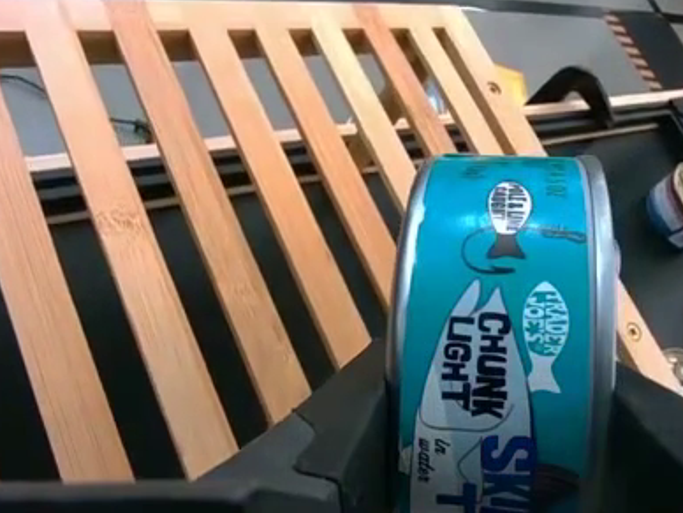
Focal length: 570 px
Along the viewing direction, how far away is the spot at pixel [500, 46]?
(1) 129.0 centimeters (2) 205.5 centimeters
(2)
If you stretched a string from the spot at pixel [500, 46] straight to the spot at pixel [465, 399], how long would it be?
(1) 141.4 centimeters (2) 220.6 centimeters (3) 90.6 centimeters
(2)
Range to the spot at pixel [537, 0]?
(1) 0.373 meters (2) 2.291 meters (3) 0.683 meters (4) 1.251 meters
(2)
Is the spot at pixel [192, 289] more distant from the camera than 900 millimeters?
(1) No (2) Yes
(1)
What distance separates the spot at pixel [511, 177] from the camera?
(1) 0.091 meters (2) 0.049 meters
(1)
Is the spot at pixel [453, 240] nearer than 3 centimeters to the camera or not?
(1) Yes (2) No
(2)
